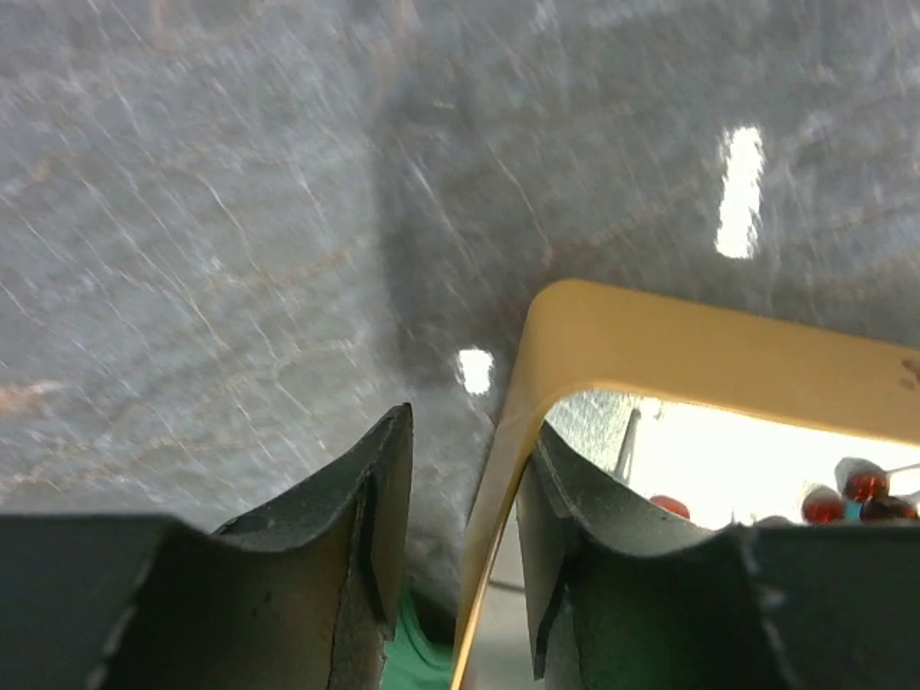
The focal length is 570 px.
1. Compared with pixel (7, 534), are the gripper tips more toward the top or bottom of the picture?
top
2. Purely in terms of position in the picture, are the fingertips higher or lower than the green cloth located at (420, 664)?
higher
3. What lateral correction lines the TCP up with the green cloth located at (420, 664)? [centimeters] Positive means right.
-1.4
